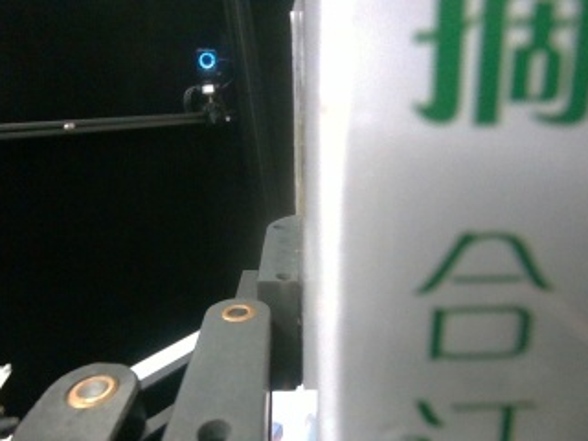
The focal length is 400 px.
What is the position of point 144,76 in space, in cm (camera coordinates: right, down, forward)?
(-50.8, -49.0, 136.0)

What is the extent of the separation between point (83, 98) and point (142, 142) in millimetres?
216

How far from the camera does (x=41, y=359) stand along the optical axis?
1.145m

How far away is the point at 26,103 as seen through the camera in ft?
3.632

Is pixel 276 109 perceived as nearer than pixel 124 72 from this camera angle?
No

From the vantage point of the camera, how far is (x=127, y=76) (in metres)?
1.318

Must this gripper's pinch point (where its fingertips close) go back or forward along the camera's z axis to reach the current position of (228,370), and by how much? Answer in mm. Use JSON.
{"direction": "back", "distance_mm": 48}

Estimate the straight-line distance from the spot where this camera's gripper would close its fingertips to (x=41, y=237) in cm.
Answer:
125.3

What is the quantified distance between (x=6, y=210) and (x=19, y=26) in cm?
50.3

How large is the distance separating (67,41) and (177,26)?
1.293 feet

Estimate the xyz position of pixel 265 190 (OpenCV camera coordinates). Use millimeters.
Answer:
(-114, -123, 1625)

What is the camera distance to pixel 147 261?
54.52 inches

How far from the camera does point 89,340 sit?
4.091 feet

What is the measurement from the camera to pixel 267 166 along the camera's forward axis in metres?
1.621

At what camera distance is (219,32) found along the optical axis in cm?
154.7

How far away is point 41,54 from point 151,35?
1.204 feet

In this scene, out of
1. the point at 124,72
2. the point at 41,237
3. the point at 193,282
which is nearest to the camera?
the point at 41,237

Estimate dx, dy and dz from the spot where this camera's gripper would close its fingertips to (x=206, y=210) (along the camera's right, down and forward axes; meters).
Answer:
(-0.349, -0.046, 1.448)

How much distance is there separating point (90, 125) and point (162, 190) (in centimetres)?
30.9

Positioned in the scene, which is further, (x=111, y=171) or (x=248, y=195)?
(x=248, y=195)

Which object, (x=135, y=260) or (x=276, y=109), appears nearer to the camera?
(x=135, y=260)

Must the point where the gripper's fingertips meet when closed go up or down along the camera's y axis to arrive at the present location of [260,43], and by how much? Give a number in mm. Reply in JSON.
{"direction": "up", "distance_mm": 694}

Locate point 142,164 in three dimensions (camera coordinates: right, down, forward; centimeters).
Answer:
(-51.2, -18.9, 135.5)

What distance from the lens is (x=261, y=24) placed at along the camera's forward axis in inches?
60.34

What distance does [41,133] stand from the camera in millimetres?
1124

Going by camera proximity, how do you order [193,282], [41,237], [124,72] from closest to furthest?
[41,237]
[124,72]
[193,282]

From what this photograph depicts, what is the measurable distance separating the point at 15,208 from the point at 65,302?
0.995 feet
